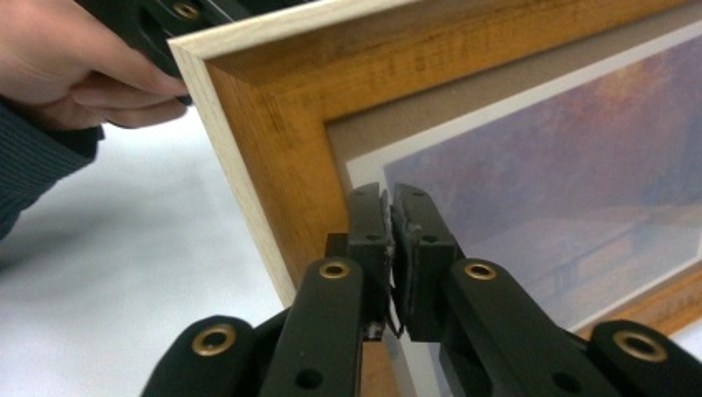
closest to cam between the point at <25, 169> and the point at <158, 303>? the point at <25, 169>
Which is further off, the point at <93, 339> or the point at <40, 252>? the point at <40, 252>
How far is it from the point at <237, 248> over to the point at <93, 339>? about 103 mm
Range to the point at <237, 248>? about 264 mm
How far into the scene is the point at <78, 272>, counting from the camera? about 260 mm
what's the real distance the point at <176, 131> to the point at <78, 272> about 158 mm
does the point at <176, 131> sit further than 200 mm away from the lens yes
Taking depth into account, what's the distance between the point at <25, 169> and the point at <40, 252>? about 133 mm
